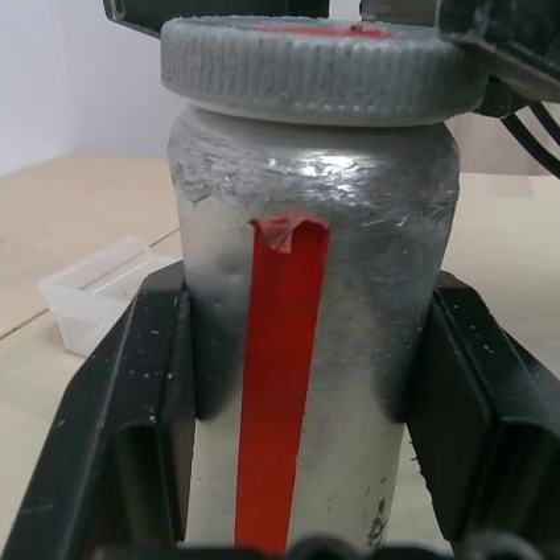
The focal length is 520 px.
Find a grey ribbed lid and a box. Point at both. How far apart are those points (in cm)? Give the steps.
Grey ribbed lid: pixel (321, 58), depth ≈ 5.7 cm
Box: pixel (94, 296), depth ≈ 28.2 cm
Offset in the image plane ≈ 10.1 cm
Depth offset = 28.2 - 5.7 = 22.5 cm
Straight-line distance = √(offset in the image plane² + depth offset²) = √(10.1² + 22.5²) = 24.7 cm
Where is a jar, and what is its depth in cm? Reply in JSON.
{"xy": [349, 256], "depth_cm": 6.4}
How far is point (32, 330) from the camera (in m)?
0.331
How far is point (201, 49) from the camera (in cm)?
6.2
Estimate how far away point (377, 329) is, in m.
0.070
